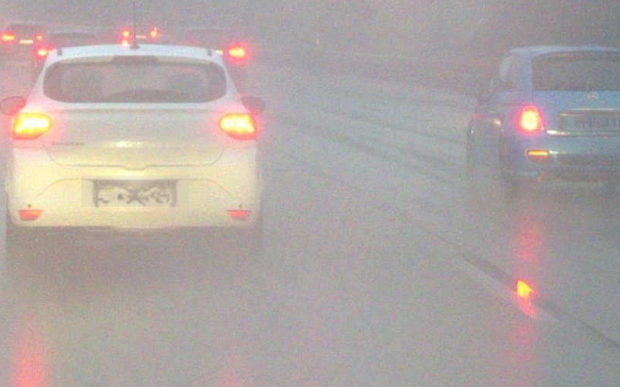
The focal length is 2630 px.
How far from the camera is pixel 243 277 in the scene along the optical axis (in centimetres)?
1637

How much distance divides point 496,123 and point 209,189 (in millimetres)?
7663

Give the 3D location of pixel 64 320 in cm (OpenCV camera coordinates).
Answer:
(-152, 79, 1634)

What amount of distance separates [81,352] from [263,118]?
6.03 ft

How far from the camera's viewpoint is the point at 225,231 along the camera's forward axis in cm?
1637

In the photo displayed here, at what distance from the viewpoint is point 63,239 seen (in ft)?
53.4

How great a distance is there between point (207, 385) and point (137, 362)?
18.1 inches

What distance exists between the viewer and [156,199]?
53.4ft

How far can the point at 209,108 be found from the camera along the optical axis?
16341 millimetres

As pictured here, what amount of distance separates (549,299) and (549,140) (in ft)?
4.63

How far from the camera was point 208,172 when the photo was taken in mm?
16307

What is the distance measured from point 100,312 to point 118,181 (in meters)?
0.82

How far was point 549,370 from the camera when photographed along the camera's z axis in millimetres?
23653

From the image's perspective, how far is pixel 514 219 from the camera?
933 inches

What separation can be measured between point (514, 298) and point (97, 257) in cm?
805

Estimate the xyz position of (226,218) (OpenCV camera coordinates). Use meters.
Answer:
(-0.52, 0.15, 16.33)

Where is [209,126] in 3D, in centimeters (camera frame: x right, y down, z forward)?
(-62, -41, 1632)

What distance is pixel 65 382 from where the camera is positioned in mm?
16201
